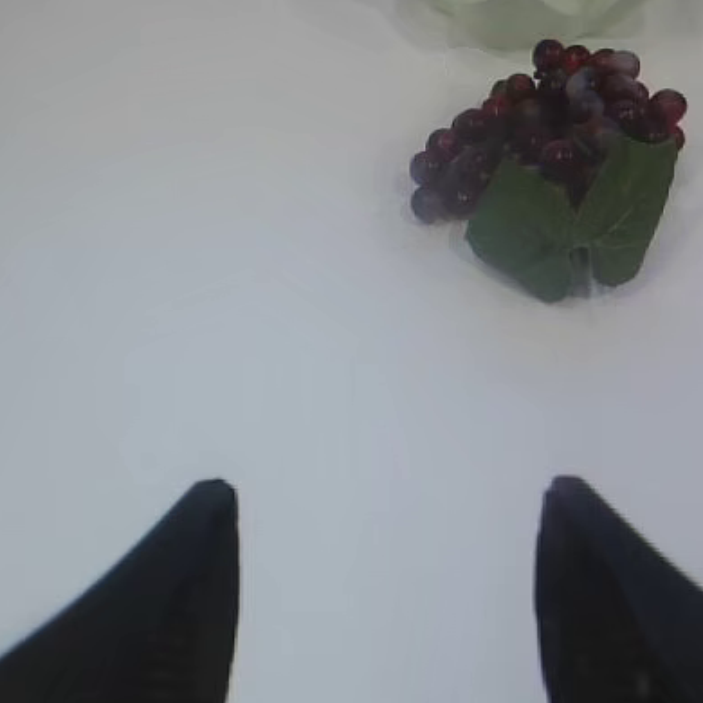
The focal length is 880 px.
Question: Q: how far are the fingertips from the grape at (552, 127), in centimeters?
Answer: roughly 38.9 cm

